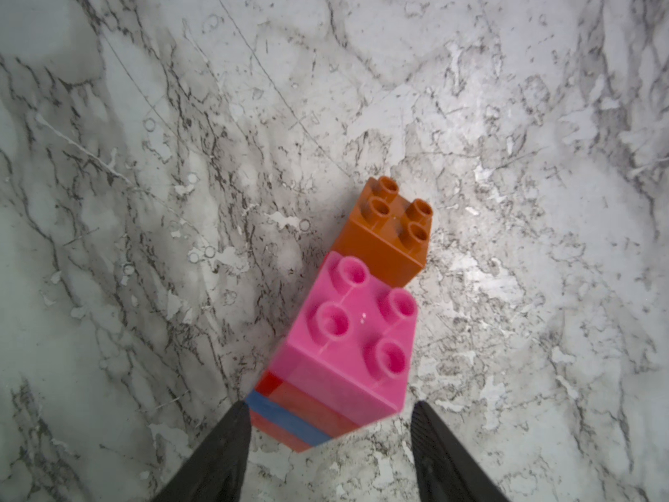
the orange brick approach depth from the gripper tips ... 1.1 inches
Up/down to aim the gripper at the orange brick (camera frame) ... up
